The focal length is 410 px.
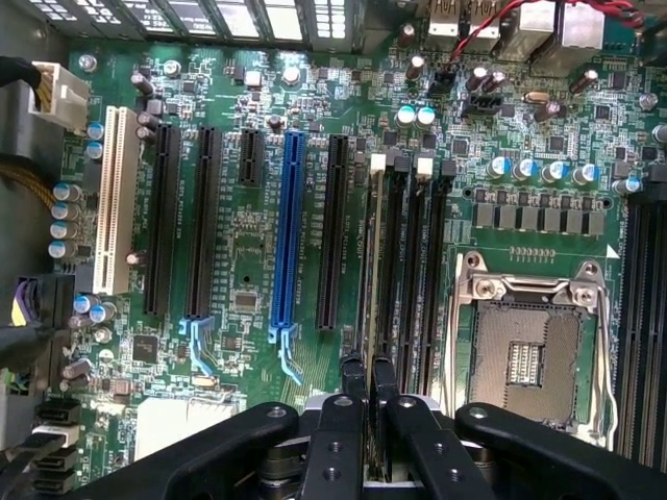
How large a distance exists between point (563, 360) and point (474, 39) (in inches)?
6.04

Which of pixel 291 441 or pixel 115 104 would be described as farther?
pixel 115 104

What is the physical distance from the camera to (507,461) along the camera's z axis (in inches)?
3.72

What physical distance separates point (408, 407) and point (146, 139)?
16.3 centimetres

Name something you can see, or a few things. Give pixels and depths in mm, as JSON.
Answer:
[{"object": "ram", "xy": [367, 271], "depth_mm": 193}, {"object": "processor socket", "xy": [521, 349], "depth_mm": 192}]

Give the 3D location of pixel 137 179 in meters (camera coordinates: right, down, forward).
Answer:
(-0.093, -0.036, 0.195)

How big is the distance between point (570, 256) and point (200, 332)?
0.579 feet

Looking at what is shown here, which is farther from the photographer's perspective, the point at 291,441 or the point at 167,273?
the point at 167,273

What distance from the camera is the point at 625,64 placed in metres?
0.193

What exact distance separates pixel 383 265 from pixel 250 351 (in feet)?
0.248

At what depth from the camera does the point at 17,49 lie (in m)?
0.178

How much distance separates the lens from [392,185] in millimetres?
190

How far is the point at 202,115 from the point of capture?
0.647ft

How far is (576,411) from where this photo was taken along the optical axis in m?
0.191

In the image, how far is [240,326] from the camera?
0.646 feet

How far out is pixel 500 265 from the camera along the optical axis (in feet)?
0.634

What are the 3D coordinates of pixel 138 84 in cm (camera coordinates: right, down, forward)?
(-9.0, -7.9, 18.8)
